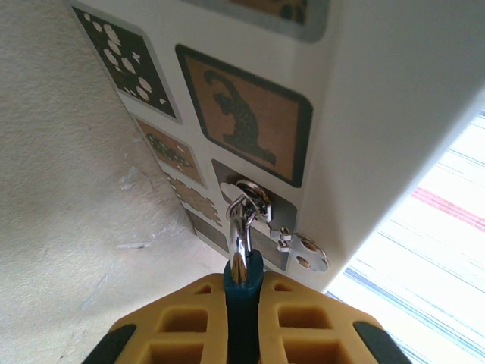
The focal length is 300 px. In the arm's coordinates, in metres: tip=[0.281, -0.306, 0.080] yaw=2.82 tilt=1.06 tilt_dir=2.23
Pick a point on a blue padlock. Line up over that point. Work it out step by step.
Blue padlock: at (243, 319)
Going straight down, the gripper lands at: (109, 196)
Error right in the picture ≈ -0.009 m (as if seen from straight overhead; perspective puts the point's pixel right of the landing spot)
Error up in the picture ≈ 0.012 m (as if seen from straight overhead; perspective puts the point's pixel below the landing spot)
Picture right, in the arm's axes = (cos(yaw), sin(yaw)) = (cos(2.82), sin(2.82)) = (-0.949, 0.316)
Picture up, in the arm's axes = (-sin(yaw), cos(yaw)) = (-0.316, -0.949)
Move = error right × picture right + error up × picture up = -0.009 × (-0.949, 0.316) + 0.012 × (-0.316, -0.949) = (0.005, -0.014) m
Target = tip + move = (0.281, -0.306) + (0.005, -0.014) = (0.286, -0.320) m
Distance to move = √(0.005² + (-0.014)²) = 0.015 m
Lined up already (within 0.02 m)? 0.015 < 0.02, so yes
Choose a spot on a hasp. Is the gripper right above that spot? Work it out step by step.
Hasp: at (300, 250)
Going straight down, the gripper lands at: (109, 196)
Error right in the picture ≈ 0.021 m
Error up in the picture ≈ 0.002 m
Picture right, in the arm's axes = (cos(yaw), sin(yaw)) = (cos(2.82), sin(2.82)) = (-0.949, 0.316)
Picture up, in the arm's axes = (-sin(yaw), cos(yaw)) = (-0.316, -0.949)
Move = error right × picture right + error up × picture up = 0.021 × (-0.949, 0.316) + 0.002 × (-0.316, -0.949) = (-0.021, 0.005) m
Target = tip + move = (0.281, -0.306) + (-0.021, 0.005) = (0.260, -0.301) m
Distance to move = √((-0.021)² + 0.005²) = 0.022 m
Lined up (within 0.02 m)? 0.022 ≥ 0.02, so no
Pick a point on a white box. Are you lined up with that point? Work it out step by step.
White box: at (379, 113)
Going straight down, the gripper lands at: (109, 196)
Error right in the picture ≈ 0.017 m
Error up in the picture ≈ 0.067 m
Picture right, in the arm's axes = (cos(yaw), sin(yaw)) = (cos(2.82), sin(2.82)) = (-0.949, 0.316)
Picture up, in the arm's axes = (-sin(yaw), cos(yaw)) = (-0.316, -0.949)
Move = error right × picture right + error up × picture up = 0.017 × (-0.949, 0.316) + 0.067 × (-0.316, -0.949) = (-0.037, -0.058) m
Target = tip + move = (0.281, -0.306) + (-0.037, -0.058) = (0.244, -0.364) m
Distance to move = √((-0.037)² + (-0.058)²) = 0.069 m
Lined up (within 0.02 m)? 0.069 ≥ 0.02, so no
